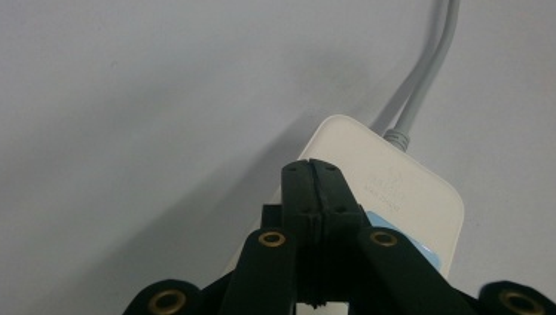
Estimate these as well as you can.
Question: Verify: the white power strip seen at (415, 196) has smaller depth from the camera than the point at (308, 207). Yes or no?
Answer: No

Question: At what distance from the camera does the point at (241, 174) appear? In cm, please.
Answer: 14

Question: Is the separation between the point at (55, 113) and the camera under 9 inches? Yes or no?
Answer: Yes

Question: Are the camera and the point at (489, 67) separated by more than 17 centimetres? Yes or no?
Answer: Yes

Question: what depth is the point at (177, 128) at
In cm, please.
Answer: 14

